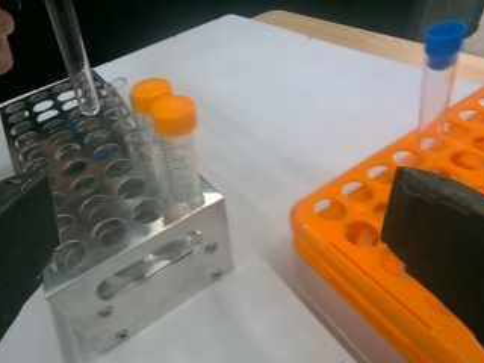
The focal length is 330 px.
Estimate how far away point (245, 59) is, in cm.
46.2
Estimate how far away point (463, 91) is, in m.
0.326
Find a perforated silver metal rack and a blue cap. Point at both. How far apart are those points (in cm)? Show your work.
Perforated silver metal rack: at (139, 254), depth: about 17.0 cm
Blue cap: at (446, 32), depth: about 16.1 cm
Offset across the image: about 18.9 cm
Depth offset = 17.0 - 16.1 = 0.9 cm
Straight-line distance = sqrt(offset across the image^2 + depth offset^2) = sqrt(18.9^2 + 0.9^2) = 18.9 cm
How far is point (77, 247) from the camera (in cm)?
17.1
